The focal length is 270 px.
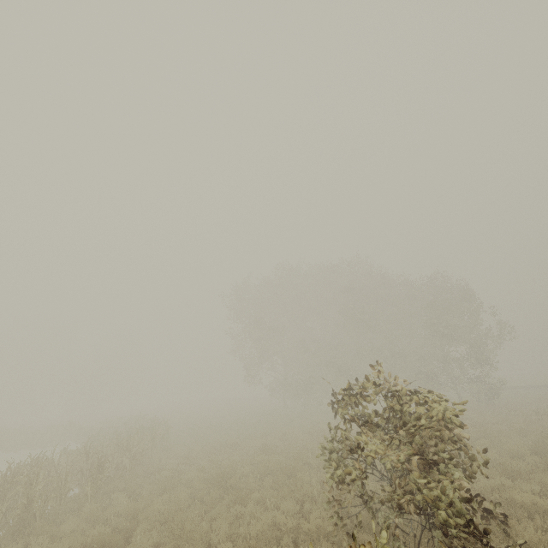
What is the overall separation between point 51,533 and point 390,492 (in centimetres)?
890

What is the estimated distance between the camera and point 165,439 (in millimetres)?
17594

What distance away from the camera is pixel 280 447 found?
15609mm

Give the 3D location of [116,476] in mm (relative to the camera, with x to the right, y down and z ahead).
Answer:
(-6657, 8534, 11547)

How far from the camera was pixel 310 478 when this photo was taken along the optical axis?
33.6 feet

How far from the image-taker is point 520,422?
14562 millimetres

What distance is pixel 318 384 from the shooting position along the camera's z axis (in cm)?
3080

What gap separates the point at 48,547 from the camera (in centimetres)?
673

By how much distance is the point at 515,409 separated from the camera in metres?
19.8

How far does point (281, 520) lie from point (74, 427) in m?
28.6

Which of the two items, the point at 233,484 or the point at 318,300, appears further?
the point at 318,300

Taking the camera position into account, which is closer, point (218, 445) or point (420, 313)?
point (218, 445)

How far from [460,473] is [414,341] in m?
27.0

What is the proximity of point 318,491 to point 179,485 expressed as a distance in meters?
5.52

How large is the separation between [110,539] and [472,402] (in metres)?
28.3

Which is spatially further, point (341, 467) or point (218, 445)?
point (218, 445)

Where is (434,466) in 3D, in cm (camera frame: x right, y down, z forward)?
(288, 344, 491)

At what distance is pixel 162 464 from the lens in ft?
42.1

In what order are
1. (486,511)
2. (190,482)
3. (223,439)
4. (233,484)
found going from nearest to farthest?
(486,511), (233,484), (190,482), (223,439)

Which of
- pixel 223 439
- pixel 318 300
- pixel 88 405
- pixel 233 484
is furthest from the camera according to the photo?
pixel 88 405
